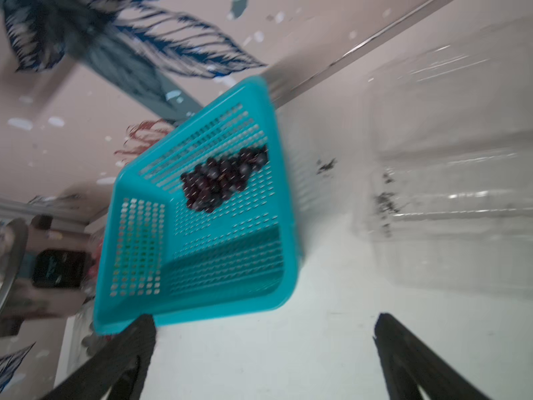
- Relative to the hand, does the teal basket at (x=190, y=265) fall on the left or right?
- Left.
- How far does the TCP still need to travel forward to reach the level of the teal basket at (x=190, y=265)?
- 0.25 m.
